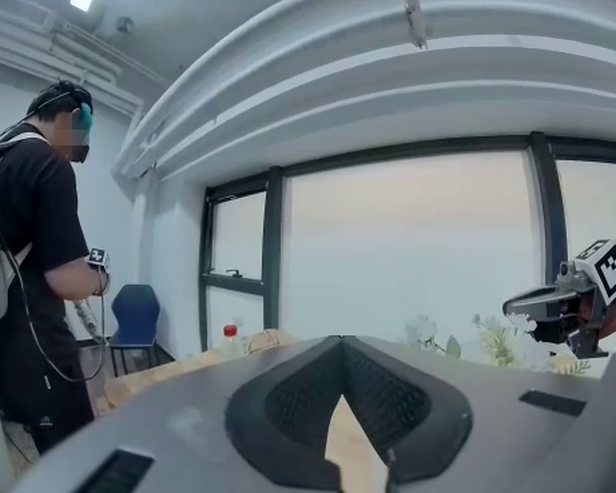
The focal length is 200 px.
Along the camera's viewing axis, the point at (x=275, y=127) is 111.8 cm out.
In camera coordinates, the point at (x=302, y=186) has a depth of 137.7 cm.
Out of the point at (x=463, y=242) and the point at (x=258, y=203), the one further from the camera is the point at (x=258, y=203).
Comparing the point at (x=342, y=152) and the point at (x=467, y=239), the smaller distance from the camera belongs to the point at (x=467, y=239).
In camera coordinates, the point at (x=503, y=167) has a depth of 73.2 cm.
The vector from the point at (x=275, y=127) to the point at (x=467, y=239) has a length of 125.0 cm.
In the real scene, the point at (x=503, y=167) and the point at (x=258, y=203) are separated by 163.8 cm, point to point.
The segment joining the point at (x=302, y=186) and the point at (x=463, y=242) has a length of 105.8 cm.
